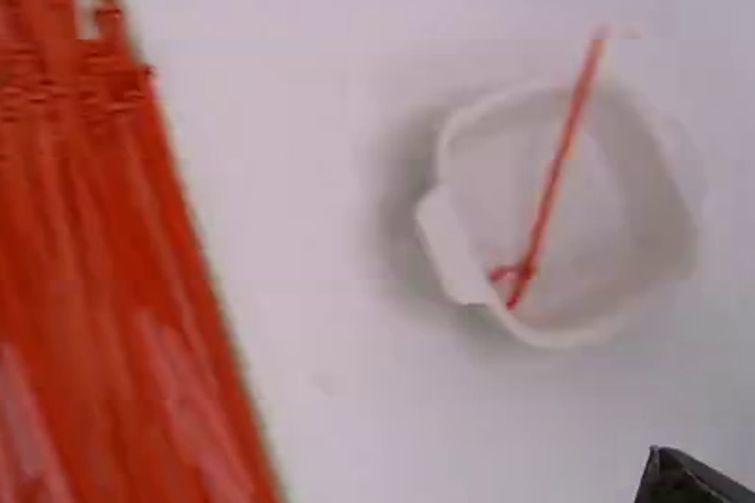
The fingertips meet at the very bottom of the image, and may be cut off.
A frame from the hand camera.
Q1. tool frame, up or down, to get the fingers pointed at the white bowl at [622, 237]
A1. down

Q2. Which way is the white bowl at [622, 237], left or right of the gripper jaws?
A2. right

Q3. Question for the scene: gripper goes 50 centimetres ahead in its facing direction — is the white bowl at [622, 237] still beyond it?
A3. no

